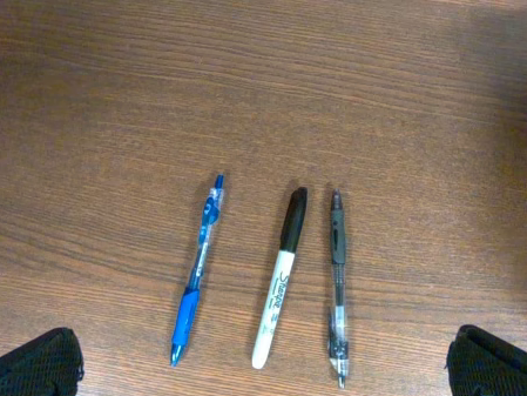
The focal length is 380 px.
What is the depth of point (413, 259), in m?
0.292
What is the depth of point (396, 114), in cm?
31.0
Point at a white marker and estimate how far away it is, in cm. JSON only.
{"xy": [297, 207], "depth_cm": 28.8}
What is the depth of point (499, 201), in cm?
29.9
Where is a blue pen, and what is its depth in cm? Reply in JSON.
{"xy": [211, 212], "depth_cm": 28.7}
